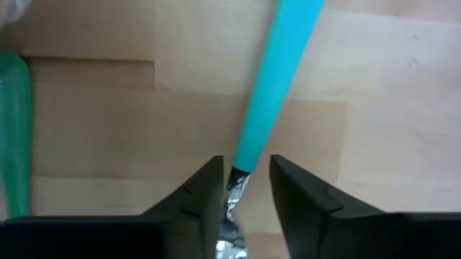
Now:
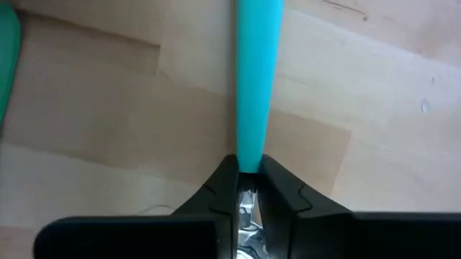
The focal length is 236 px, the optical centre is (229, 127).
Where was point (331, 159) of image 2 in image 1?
[334, 133]
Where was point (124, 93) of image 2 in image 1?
[130, 111]
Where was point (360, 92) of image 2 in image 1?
[348, 64]
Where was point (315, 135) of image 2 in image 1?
[313, 114]
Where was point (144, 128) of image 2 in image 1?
[154, 139]
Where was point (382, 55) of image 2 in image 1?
[362, 25]
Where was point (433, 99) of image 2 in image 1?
[420, 56]
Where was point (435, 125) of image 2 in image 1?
[428, 81]
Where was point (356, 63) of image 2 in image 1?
[338, 38]
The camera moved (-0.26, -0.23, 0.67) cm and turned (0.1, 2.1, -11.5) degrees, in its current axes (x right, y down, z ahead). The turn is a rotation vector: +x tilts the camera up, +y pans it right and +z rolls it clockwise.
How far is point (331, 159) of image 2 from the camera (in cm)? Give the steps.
In image 1: (334, 133)
Lens distortion: small
Corrected for the turn = (334, 133) rotated by (-0.1, -2.1, 11.5) degrees = (321, 153)
Disparity in x = 321 - 331 = -10 px
Pixels from centre = 321 - 229 = 92 px
Depth = (focal length * move right - pixels from centre * move ahead) / disparity = (236 * (-0.26) - 92 * 0.67) / (-10) = (-61.36 - 61.64) / (-10) = -123 / (-10) = 12.3 cm
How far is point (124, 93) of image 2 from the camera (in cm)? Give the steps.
In image 1: (130, 111)
Lens distortion: small
Corrected for the turn = (130, 111) rotated by (-0.1, -2.1, 11.5) degrees = (125, 91)
Disparity in y = 91 - 93 = -2 px, too small to triangulate
Depth by eye ~ 9.7 cm
